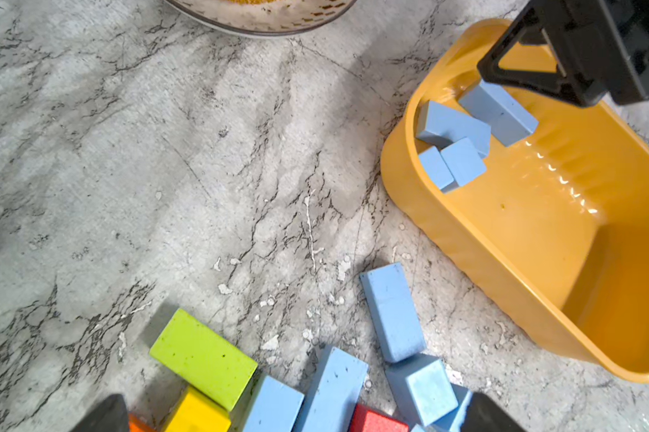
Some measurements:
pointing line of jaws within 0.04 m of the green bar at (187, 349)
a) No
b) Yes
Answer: a
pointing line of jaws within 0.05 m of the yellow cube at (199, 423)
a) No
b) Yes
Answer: a
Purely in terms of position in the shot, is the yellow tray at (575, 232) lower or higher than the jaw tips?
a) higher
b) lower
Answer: a
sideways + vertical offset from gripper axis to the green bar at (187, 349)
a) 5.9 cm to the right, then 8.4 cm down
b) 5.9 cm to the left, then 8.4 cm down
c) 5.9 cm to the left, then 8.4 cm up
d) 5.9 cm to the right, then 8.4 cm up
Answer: b
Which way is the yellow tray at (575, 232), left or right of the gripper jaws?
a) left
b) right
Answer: b
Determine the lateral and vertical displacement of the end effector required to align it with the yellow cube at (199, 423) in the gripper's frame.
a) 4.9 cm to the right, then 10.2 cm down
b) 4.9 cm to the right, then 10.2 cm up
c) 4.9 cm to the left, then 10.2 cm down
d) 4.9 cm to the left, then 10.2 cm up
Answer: c
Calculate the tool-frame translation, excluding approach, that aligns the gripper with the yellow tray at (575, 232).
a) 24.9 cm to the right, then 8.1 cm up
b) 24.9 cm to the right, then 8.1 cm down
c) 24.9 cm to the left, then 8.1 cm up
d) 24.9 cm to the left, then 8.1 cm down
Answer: b
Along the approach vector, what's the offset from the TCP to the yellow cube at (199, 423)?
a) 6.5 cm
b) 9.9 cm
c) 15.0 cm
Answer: a
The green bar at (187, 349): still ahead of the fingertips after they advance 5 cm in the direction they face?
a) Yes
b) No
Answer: a
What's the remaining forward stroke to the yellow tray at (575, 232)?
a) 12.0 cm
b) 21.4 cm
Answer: b
